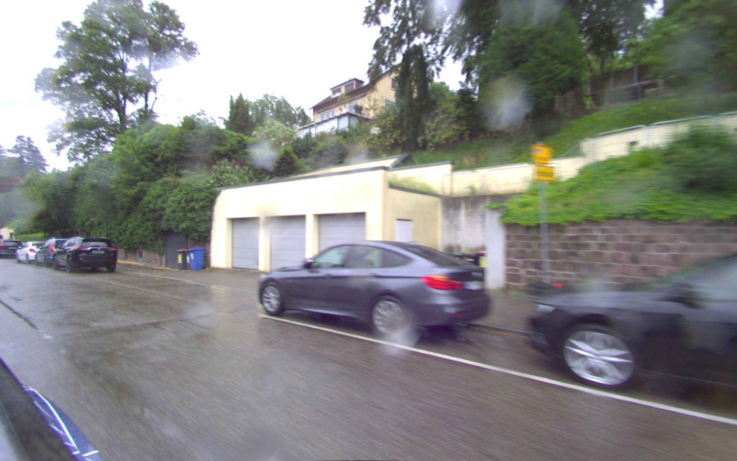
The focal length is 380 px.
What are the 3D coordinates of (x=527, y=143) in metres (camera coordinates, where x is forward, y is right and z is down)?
(16.45, 7.06, -3.57)

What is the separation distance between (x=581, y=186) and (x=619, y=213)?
7.98 feet

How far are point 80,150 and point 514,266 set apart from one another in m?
35.1

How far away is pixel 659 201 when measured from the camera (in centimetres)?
779

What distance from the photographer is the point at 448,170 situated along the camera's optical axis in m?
16.3

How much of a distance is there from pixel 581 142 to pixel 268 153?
47.6ft

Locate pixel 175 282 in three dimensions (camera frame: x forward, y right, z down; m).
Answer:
(14.08, -6.90, 1.91)

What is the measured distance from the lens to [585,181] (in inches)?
413

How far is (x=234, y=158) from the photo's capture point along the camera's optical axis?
70.8 ft

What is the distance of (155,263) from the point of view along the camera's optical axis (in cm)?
2354

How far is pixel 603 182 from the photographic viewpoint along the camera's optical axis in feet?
32.0

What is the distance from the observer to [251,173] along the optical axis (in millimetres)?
19564

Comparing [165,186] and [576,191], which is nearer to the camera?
[576,191]

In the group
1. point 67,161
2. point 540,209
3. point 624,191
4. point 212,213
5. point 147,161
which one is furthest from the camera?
point 67,161

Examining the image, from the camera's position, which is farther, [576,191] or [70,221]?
[70,221]

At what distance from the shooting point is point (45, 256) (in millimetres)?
21061

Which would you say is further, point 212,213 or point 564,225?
point 212,213

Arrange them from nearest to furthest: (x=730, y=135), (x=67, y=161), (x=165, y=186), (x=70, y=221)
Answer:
1. (x=730, y=135)
2. (x=165, y=186)
3. (x=70, y=221)
4. (x=67, y=161)

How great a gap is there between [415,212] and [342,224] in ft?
8.87

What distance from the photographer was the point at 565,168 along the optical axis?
13.6 m

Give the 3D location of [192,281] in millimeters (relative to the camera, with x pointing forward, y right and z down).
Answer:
(14093, -6266, 1876)

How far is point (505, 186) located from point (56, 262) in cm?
2155

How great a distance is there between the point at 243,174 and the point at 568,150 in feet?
47.6
